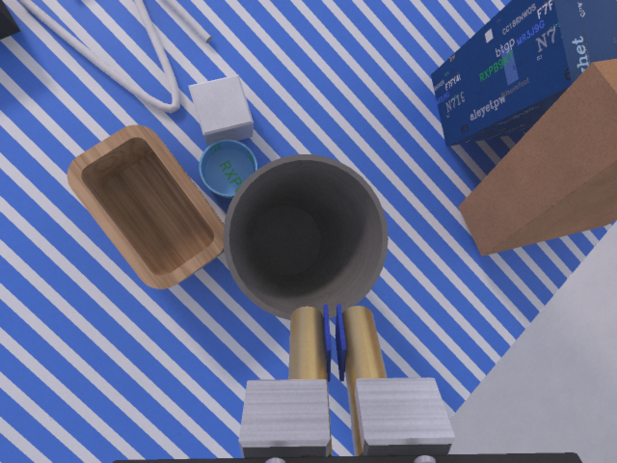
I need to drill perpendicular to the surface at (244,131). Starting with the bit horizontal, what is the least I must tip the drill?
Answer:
0 degrees.
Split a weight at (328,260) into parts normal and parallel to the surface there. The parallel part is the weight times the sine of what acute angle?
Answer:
83 degrees.
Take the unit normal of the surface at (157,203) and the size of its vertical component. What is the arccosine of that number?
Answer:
0 degrees.
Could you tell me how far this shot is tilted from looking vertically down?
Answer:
10 degrees.
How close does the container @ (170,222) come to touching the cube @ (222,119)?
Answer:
1 inch.
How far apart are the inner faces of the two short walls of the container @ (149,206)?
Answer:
3 inches.
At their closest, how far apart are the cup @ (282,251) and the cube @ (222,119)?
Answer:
2 inches.
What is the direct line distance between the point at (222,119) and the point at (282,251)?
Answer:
4 inches.
